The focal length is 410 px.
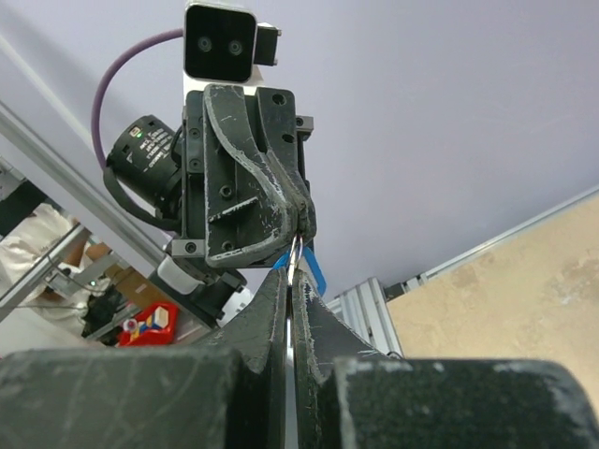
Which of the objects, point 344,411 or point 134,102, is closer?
point 344,411

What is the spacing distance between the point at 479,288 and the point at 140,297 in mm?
980

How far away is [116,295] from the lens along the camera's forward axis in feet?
5.017

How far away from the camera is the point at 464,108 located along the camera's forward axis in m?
0.663

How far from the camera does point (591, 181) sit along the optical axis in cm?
73.0

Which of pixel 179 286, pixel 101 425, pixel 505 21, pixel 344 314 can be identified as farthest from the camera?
pixel 344 314

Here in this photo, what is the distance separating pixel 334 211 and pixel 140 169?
50.5 centimetres

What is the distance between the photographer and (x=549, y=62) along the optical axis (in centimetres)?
62.8

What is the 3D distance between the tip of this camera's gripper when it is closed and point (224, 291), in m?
0.432

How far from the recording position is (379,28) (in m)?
0.596

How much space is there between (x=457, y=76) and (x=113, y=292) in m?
1.402

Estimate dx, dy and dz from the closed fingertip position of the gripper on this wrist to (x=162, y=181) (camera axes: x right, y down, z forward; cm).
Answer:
(-9.6, -6.0, 14.7)

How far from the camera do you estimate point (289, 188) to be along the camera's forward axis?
162 mm

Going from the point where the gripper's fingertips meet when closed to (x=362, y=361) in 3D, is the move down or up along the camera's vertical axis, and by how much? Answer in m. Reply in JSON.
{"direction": "up", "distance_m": 0.017}

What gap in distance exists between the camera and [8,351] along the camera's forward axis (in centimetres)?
239.5

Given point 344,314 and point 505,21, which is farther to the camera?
point 344,314

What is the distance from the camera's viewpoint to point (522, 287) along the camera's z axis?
64.7 cm

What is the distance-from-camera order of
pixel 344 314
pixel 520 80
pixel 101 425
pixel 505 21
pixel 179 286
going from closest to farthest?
pixel 101 425
pixel 179 286
pixel 505 21
pixel 520 80
pixel 344 314

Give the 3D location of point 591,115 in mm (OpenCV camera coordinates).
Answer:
(481, -179, 670)

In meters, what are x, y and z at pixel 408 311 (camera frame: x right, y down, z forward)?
(0.199, 0.158, 0.743)

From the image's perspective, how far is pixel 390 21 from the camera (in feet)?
1.943

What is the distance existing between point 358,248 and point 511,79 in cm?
38.8

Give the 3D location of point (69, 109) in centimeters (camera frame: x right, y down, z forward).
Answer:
(-35.7, -17.8, 62.3)

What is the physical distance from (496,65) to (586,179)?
284 mm

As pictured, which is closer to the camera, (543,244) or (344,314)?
(543,244)

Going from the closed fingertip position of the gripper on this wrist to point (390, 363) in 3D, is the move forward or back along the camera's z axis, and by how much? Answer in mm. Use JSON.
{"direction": "back", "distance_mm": 115}

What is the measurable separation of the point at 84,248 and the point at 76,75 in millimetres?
631
